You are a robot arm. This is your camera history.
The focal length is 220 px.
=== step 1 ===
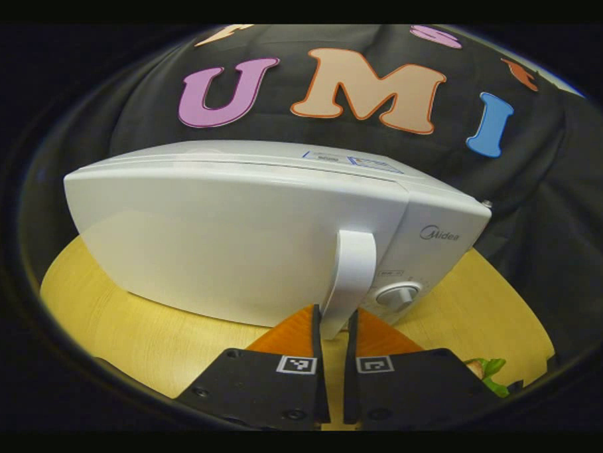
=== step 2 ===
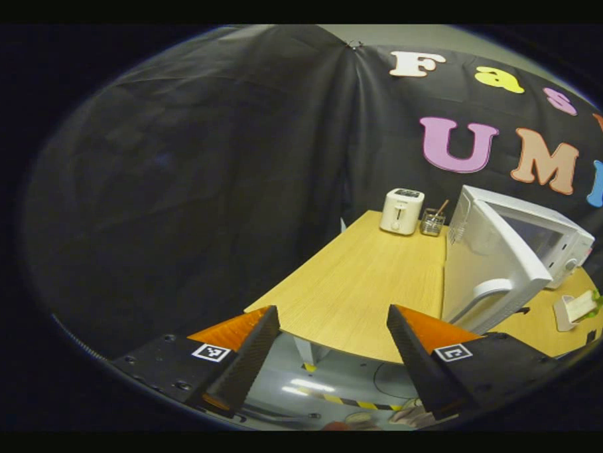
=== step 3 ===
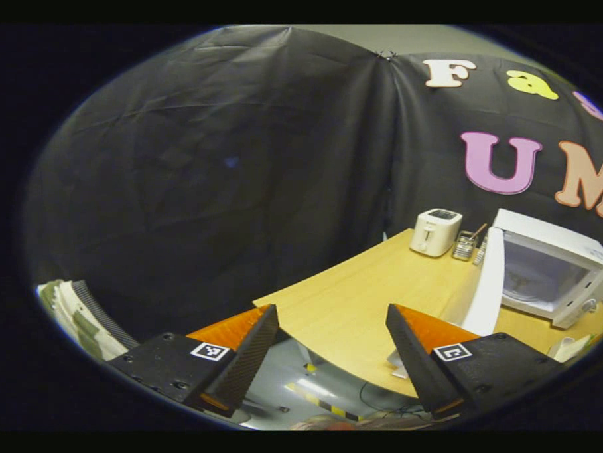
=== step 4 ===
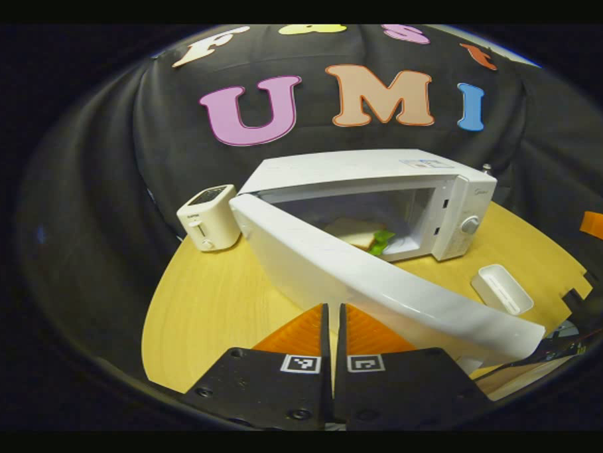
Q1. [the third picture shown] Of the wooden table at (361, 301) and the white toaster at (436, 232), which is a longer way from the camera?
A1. white toaster

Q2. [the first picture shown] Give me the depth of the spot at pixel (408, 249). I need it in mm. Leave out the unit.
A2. 129

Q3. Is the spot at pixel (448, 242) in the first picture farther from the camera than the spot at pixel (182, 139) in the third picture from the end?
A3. no

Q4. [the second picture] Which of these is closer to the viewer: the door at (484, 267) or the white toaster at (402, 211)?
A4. door

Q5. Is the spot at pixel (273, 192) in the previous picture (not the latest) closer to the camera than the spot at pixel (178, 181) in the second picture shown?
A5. no

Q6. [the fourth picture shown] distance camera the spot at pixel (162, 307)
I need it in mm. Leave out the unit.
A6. 386

